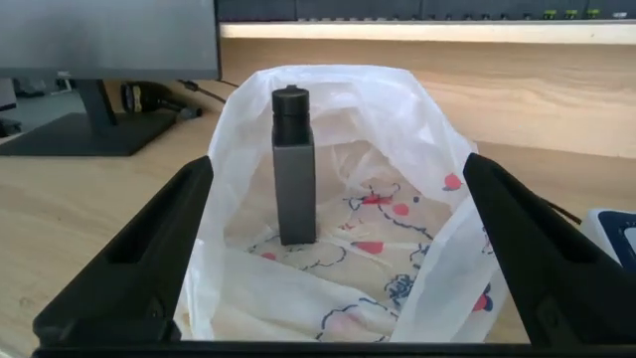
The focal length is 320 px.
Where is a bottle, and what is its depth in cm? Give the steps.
Pixel: (294, 170)
Opposite edges: (273, 166), (314, 164)
Size in pixels = √((314 − 273)² + (166 − 164)²) = 41 px
Actual size ≈ 3.4 cm
Depth = focal length × actual size ÷ size in pixels = 320 × 3.4 ÷ 41 = 26.5 cm
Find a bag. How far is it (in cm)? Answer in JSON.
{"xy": [436, 179], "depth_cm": 32.9}
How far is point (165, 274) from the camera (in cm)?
8.1
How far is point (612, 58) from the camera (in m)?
0.407
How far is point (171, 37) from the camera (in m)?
0.482
